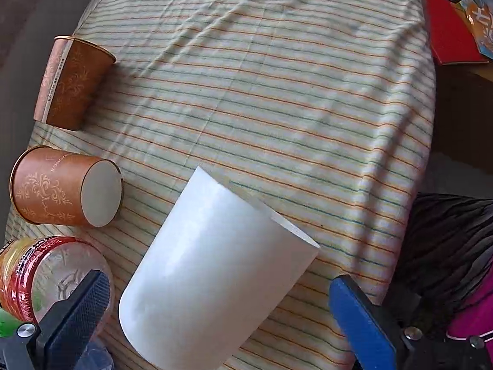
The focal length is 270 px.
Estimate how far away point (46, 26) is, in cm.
31.8
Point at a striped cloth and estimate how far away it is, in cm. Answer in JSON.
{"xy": [280, 76], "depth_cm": 17.4}
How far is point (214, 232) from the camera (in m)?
0.100
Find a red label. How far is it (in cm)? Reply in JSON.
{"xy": [23, 280], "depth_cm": 13.5}
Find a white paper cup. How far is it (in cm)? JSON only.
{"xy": [214, 277], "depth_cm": 10.0}
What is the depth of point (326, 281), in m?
0.146
